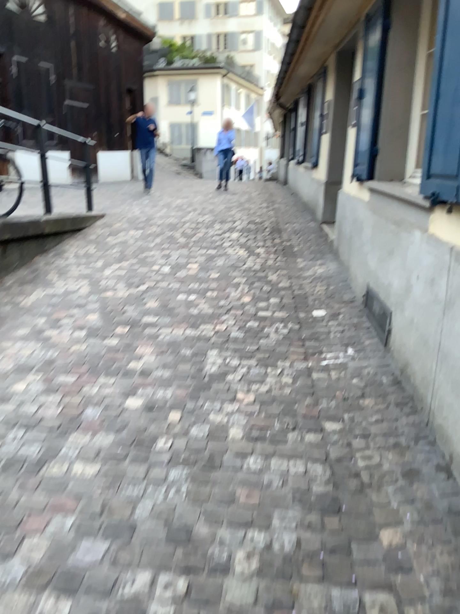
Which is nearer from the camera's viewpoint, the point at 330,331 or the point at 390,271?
the point at 390,271

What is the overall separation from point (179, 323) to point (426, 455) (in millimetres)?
1854

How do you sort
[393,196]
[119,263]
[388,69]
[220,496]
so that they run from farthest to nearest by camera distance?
[119,263]
[388,69]
[393,196]
[220,496]

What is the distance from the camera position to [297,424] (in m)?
2.39

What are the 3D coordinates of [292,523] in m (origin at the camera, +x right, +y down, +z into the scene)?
(0.23, 0.80, 1.82)

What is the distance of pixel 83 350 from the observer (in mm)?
3080

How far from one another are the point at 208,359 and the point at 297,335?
67 centimetres

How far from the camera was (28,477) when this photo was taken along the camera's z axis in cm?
202

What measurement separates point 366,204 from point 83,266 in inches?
102

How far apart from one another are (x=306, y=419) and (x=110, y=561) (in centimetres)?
113

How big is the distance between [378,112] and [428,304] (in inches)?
70.6

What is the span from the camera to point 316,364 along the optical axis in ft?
9.69

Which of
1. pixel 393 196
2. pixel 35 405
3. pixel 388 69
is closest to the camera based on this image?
pixel 35 405

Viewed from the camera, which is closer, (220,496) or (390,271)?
(220,496)

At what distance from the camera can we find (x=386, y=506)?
189 centimetres

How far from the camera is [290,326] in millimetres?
3482

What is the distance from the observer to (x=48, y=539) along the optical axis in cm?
172

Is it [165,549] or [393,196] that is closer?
[165,549]

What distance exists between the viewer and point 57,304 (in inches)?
148

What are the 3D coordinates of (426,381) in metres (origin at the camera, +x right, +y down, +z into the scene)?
(0.94, 0.38, 2.40)

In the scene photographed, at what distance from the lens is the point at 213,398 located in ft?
8.52

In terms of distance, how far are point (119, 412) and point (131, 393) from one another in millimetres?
181

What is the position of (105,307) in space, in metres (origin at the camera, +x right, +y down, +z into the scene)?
(-0.91, 0.05, 3.74)
